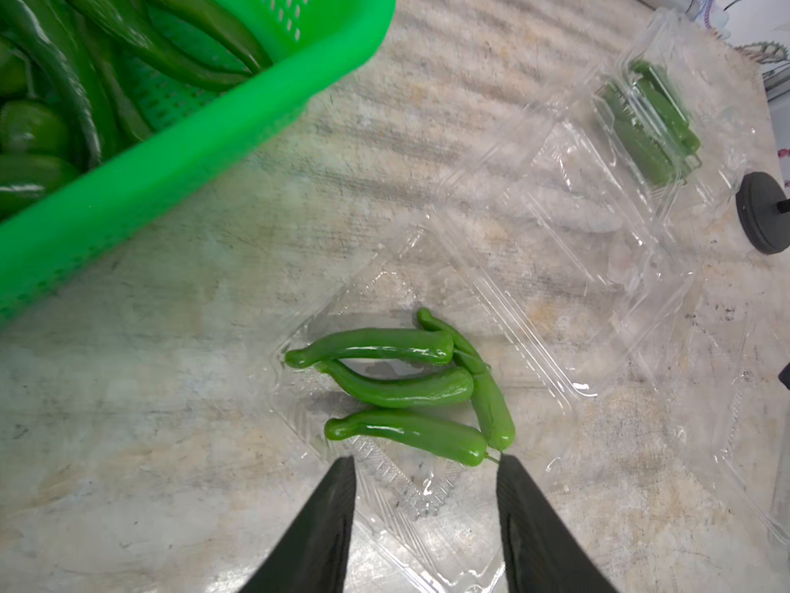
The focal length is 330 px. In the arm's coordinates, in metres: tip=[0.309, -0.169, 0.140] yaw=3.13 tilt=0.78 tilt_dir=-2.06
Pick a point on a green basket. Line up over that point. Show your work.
Green basket: at (141, 178)
Spot straight below the gripper: (351, 420)
Error right in the picture ≈ -0.087 m
Error up in the picture ≈ 0.085 m
Picture right, in the arm's axes = (cos(yaw), sin(yaw)) = (cos(3.13), sin(3.13)) = (-1.000, 0.012)
Picture up, in the arm's axes = (-sin(yaw), cos(yaw)) = (-0.012, -1.000)
Move = error right * picture right + error up * picture up = -0.087 * (-1.000, 0.012) + 0.085 * (-0.012, -1.000) = (0.086, -0.086) m
Goal = tip + move = (0.309, -0.169) + (0.086, -0.086) = (0.395, -0.255) m
Distance to move = sqrt(0.086^2 + (-0.086)^2) = 0.122 m
Lined up before moving (within 0.02 m)? 0.122 >= 0.02, so no
